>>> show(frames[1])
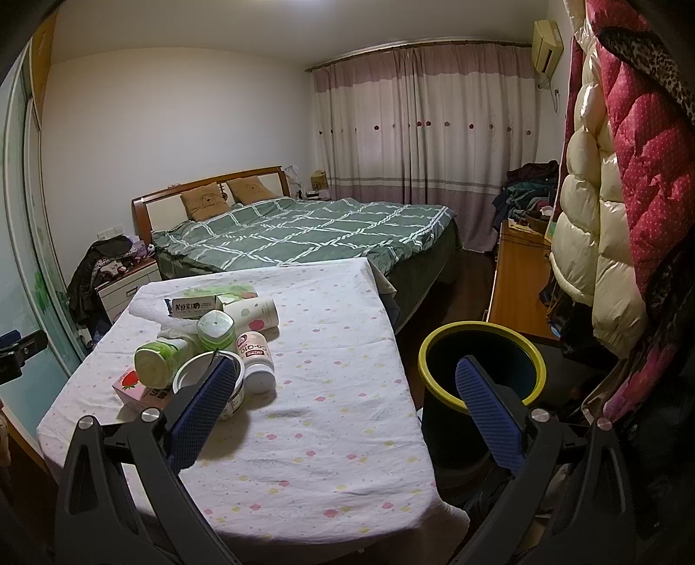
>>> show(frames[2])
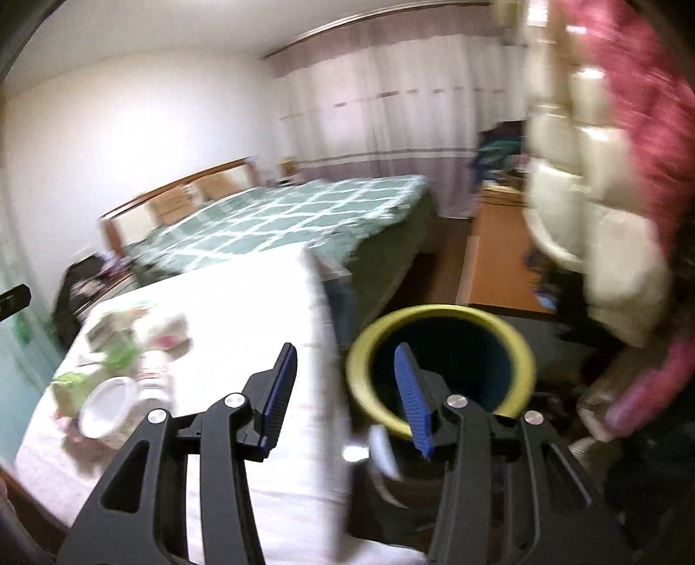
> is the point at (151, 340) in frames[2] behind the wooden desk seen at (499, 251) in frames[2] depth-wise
No.
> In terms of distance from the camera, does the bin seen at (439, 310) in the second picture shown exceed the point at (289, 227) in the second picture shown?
No.
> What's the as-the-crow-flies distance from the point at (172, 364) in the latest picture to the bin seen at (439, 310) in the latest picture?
Somewhere around 0.41 metres.
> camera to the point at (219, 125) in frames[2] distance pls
It's roughly 2.46 metres from the lens.
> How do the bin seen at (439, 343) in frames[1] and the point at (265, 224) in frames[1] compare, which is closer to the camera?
That would be the bin seen at (439, 343) in frames[1].
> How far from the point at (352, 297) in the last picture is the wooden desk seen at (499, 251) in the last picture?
roughly 0.54 metres
